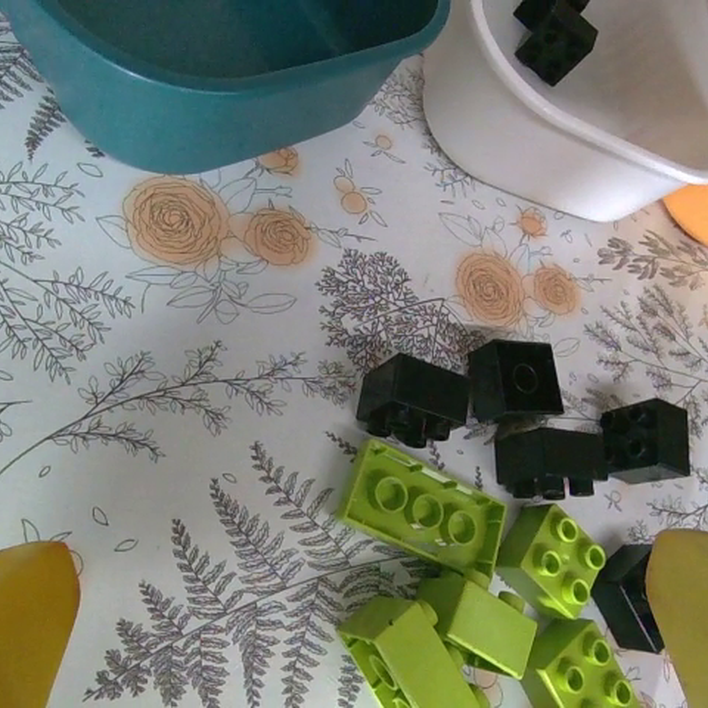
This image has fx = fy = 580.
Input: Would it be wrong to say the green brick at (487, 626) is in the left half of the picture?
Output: yes
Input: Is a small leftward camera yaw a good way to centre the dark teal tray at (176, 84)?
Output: yes
